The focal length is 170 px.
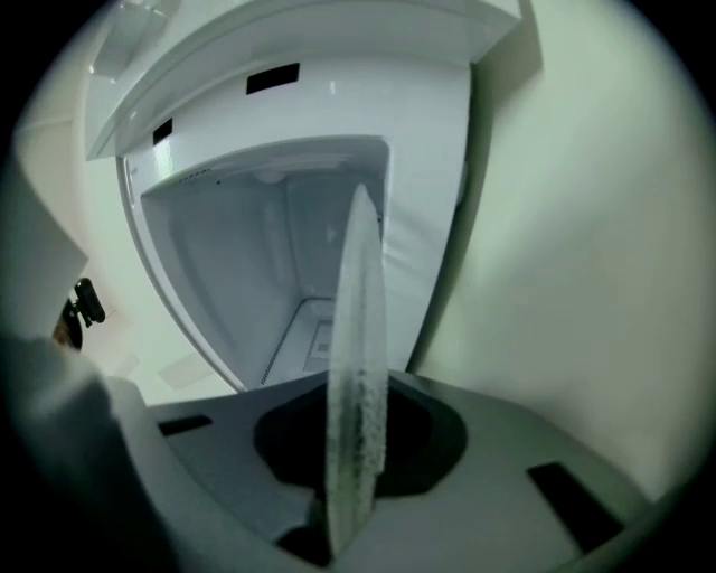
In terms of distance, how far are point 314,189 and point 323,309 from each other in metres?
0.27

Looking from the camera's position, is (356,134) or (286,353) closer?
(356,134)

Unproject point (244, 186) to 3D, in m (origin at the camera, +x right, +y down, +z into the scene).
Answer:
(-0.148, -0.125, 0.171)

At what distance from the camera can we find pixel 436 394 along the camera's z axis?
0.07 metres

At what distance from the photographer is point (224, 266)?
0.17 m

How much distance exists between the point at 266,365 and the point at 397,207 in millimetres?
318

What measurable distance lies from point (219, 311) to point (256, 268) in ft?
0.31

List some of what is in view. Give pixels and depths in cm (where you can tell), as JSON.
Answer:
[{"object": "turntable plate", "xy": [358, 290]}, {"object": "open microwave", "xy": [246, 256], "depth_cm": 20.9}]

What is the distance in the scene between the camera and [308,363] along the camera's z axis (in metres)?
0.29

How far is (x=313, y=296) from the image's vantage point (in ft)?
1.38

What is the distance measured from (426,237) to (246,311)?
0.25 m

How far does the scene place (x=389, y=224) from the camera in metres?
0.07

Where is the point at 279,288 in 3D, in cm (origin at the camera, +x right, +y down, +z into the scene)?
(-16.3, 0.6, 31.4)

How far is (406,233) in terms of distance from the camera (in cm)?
6.8

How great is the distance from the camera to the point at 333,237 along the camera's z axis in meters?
0.34

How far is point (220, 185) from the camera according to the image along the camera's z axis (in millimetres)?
133

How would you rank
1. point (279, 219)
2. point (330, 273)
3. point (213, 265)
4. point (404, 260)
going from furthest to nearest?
1. point (330, 273)
2. point (279, 219)
3. point (213, 265)
4. point (404, 260)

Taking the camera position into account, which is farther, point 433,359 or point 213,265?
point 213,265
